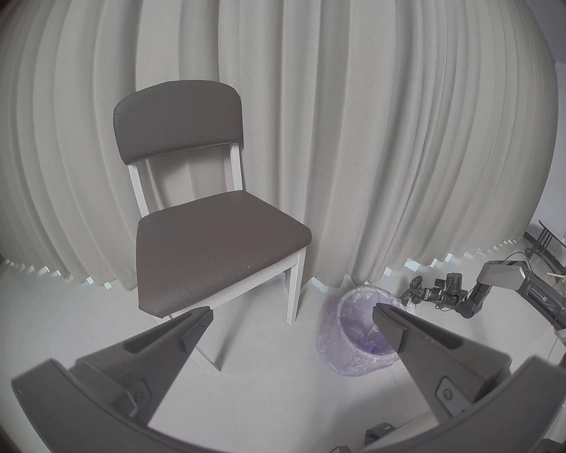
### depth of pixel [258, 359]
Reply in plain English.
Depth: 52.9 centimeters.

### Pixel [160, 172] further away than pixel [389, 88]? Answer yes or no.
yes

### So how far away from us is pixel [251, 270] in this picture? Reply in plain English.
Its depth is about 32.0 centimeters.

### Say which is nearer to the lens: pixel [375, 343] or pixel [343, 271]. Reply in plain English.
Pixel [375, 343].

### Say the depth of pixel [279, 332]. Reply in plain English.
About 61.9 centimeters.

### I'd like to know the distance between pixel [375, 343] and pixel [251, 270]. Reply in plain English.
approx 47.5 centimeters

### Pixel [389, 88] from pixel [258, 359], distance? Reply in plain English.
They're about 94.3 centimeters apart.

